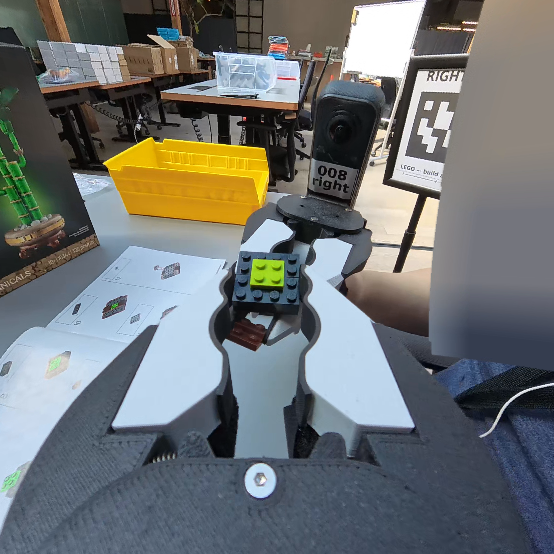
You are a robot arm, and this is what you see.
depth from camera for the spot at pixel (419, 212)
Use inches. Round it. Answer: 34 in
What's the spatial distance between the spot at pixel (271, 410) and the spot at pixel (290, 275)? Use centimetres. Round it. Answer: 19 cm
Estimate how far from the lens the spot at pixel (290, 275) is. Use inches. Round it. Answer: 5 in
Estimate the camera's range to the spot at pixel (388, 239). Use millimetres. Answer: 2112 mm
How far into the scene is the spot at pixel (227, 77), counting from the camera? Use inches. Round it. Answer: 69 in
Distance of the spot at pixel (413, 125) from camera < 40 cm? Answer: no
